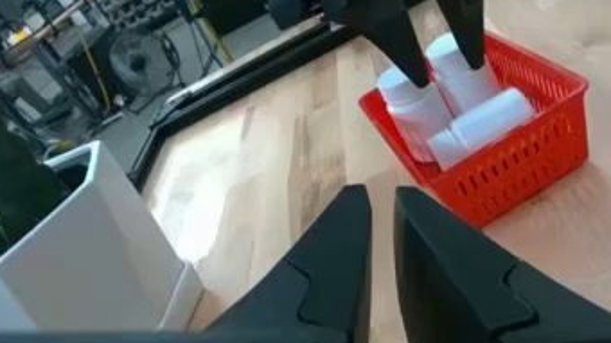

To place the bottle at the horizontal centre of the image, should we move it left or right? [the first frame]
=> left
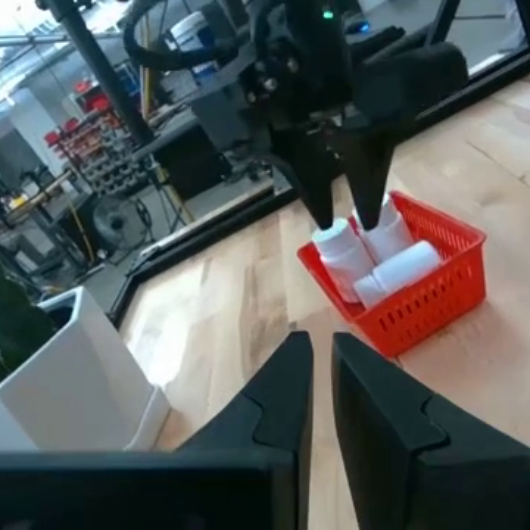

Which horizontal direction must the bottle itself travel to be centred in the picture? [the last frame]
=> left
